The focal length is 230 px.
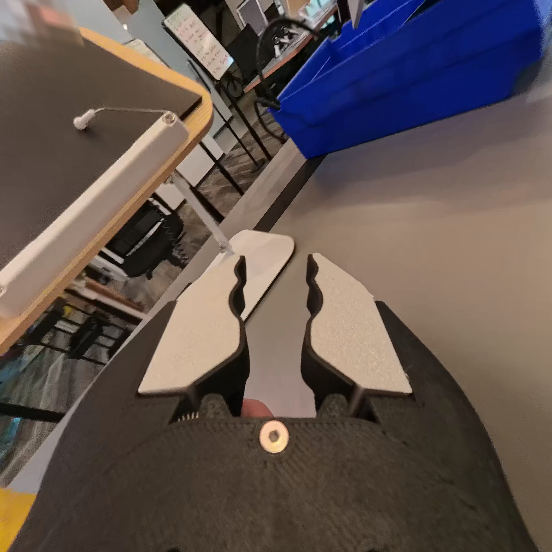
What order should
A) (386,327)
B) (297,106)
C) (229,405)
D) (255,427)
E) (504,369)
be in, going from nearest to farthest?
1. (255,427)
2. (386,327)
3. (504,369)
4. (229,405)
5. (297,106)

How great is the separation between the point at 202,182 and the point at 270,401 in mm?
4814

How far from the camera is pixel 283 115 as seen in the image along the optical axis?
356 millimetres

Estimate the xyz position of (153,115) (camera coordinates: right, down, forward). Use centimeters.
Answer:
(-12.3, -16.1, 23.2)

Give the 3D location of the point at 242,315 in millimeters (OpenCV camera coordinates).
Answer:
(-39, 46, 269)

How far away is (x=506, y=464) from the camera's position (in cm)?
10.6

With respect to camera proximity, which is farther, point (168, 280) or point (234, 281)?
point (168, 280)

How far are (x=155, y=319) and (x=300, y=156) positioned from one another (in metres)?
0.45

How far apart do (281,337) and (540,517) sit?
0.17m

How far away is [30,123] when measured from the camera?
0.735 feet

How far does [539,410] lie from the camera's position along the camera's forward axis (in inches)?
4.28

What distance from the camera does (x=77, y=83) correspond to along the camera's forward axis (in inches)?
9.55

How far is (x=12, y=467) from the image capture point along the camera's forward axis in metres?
2.11

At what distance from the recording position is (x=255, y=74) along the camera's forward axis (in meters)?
2.43

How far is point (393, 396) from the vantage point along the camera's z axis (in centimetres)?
6.0

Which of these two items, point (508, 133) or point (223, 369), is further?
point (508, 133)

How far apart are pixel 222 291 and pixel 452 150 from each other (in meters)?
0.27

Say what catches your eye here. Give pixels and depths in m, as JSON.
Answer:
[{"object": "grey table", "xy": [418, 268], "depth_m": 0.183}, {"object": "bin", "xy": [403, 98], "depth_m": 0.255}, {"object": "dark mat", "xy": [74, 134], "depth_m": 0.221}]
